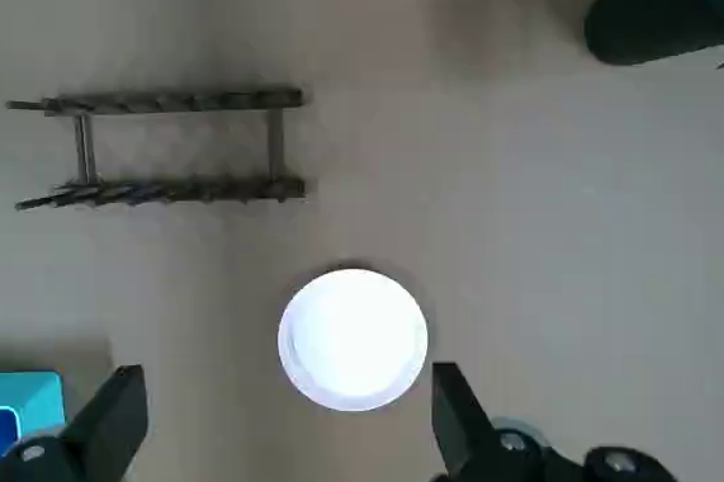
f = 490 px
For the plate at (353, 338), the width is 19 centimetres.
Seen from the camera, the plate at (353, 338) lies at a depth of 62 centimetres.
